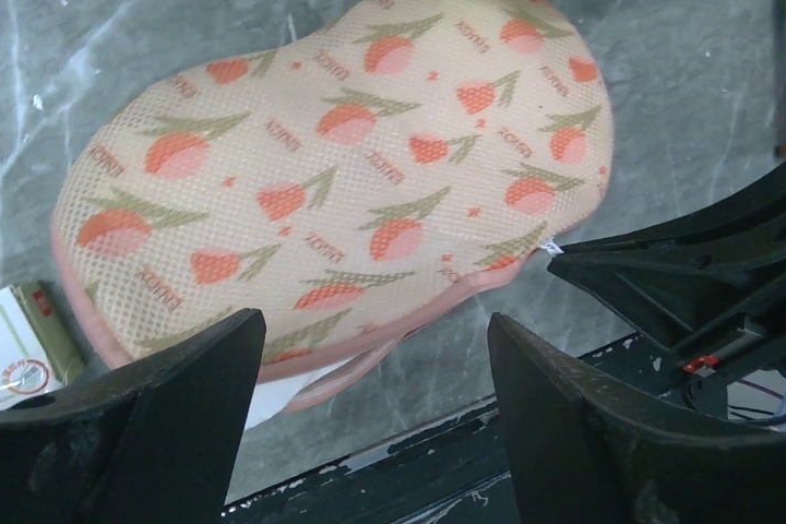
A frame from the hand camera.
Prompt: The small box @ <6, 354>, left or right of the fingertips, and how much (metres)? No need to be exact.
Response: left 0.17 metres

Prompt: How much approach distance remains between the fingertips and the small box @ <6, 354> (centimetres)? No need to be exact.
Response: 2 centimetres

